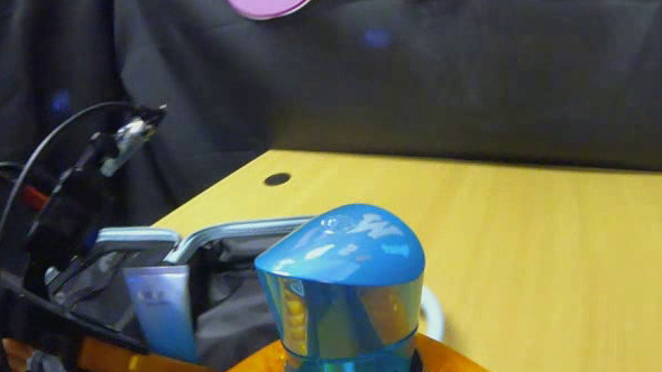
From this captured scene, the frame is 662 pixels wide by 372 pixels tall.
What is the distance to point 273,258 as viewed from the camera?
9.5 cm

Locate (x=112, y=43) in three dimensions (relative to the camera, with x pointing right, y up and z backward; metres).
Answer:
(-0.643, 0.462, -0.827)

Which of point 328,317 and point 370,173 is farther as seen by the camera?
point 370,173

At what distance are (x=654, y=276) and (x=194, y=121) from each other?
41.29 inches

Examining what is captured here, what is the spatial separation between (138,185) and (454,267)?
36.49 inches

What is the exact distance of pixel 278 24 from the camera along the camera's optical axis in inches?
26.02

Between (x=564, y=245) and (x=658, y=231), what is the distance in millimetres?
170

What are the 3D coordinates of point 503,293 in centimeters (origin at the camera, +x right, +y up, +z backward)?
(19.6, -14.1, -36.3)

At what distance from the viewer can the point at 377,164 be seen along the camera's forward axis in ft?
2.438

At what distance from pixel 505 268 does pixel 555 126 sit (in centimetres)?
33.4

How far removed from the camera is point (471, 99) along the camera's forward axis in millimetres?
588

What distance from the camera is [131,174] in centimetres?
95.3

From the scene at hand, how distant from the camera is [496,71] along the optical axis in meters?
0.540

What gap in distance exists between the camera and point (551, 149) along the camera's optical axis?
570 mm

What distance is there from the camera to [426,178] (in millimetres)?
646

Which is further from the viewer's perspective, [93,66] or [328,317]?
[93,66]

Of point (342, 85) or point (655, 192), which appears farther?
point (342, 85)

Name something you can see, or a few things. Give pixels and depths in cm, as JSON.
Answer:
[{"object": "bottle", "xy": [346, 314], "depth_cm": 8.8}]
